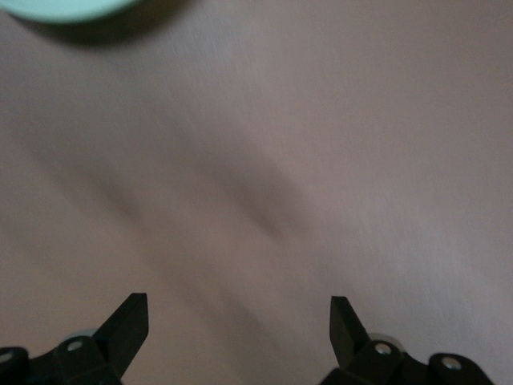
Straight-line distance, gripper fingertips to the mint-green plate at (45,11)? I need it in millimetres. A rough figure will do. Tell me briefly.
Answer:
221 millimetres in a straight line.
